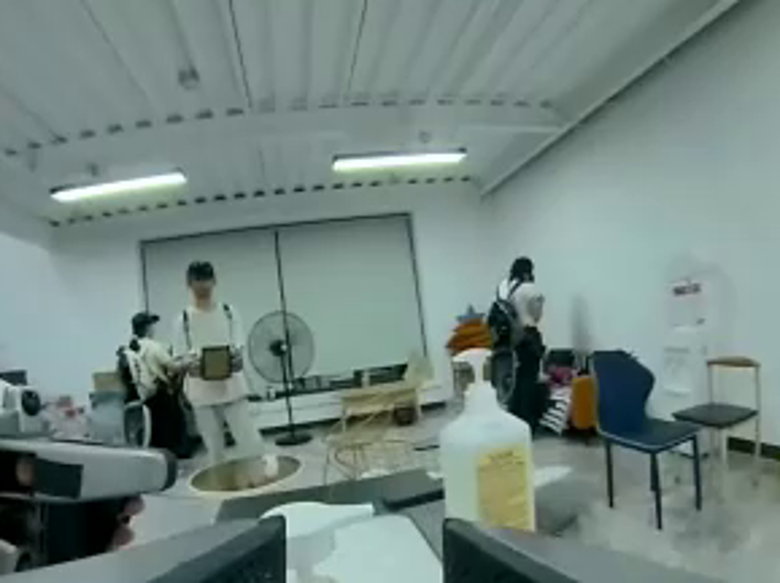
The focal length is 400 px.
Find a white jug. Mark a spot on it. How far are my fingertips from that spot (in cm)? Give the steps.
Where the fingertips would meet: pixel (334, 516), depth ≈ 10.7 cm
White jug: pixel (484, 465), depth ≈ 43.4 cm
Ahead = object depth - fingertip depth = 43.4 - 10.7 = 32.7 cm
Right of the fingertips ≈ 14.8 cm
Down from the fingertips ≈ 10.6 cm
Total distance = sqrt(ahead^2 + right^2 + down^2) = sqrt(32.7^2 + 14.8^2 + 10.6^2) = 37.4 cm
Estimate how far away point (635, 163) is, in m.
2.80
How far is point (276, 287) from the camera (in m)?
5.04
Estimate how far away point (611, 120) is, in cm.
295.4
